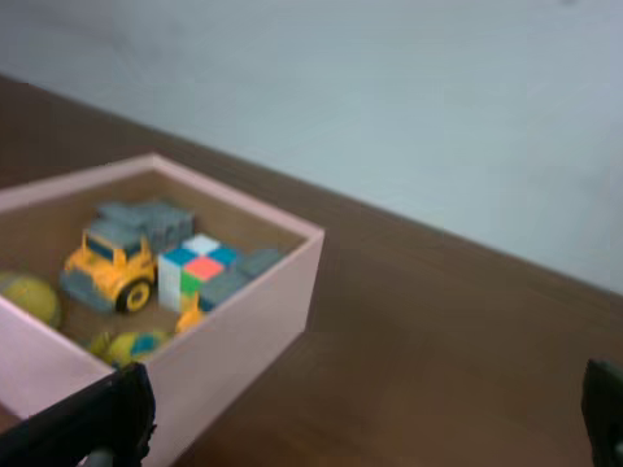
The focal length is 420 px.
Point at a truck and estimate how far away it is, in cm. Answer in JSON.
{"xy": [108, 276], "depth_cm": 32.5}
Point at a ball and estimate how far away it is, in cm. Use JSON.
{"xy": [27, 291], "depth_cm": 28.0}
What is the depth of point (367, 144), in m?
0.63
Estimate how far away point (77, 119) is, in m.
0.70
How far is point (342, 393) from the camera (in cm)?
33.3
